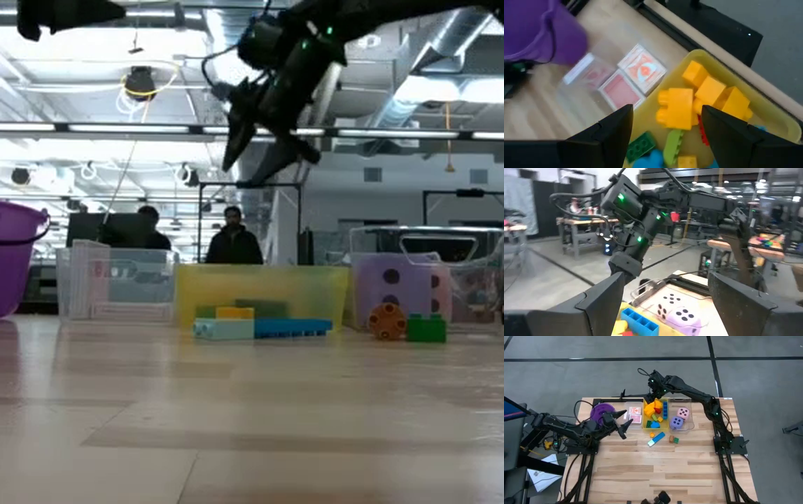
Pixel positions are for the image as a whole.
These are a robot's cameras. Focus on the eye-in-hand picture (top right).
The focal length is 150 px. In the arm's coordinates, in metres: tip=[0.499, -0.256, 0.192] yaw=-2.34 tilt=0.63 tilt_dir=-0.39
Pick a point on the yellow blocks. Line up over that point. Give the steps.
Yellow blocks: pixel (681, 107)
Spot straight below the gripper: (682, 114)
Error right in the image ~ -0.001 m
Error up in the image ~ 0.011 m
Image right, in the arm's axes = (cos(yaw), sin(yaw)) = (cos(-2.34), sin(-2.34)) = (-0.696, -0.718)
Image up, in the arm's axes = (-sin(yaw), cos(yaw)) = (0.718, -0.696)
Move = error right * image right + error up * image up = -0.001 * (-0.696, -0.718) + 0.011 * (0.718, -0.696) = (0.009, -0.007) m
Target = tip + move = (0.499, -0.256) + (0.009, -0.007) = (0.508, -0.263) m
Distance to move = sqrt(0.009**2 + (-0.007)**2) = 0.011 m
Lined up already (within 0.02 m)? 0.011 < 0.02, so yes
